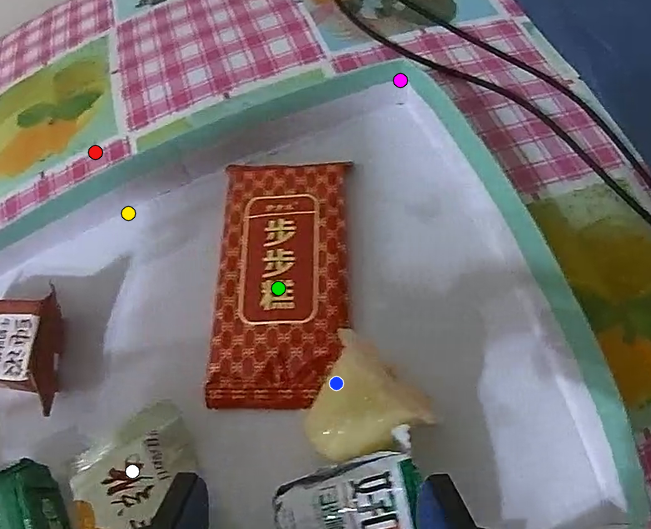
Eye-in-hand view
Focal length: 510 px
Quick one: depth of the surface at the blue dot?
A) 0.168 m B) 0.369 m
A)
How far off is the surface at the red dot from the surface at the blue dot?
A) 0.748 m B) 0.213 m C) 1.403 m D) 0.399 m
B)
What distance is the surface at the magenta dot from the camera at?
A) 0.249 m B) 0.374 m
A)
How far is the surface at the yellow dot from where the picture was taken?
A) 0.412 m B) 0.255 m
B)
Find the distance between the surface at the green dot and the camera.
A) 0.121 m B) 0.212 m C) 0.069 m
B)
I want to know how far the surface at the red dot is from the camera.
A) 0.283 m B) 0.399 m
A)
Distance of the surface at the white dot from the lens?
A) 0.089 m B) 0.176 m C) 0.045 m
B)
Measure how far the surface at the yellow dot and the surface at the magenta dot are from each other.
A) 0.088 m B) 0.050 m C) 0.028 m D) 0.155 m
D)
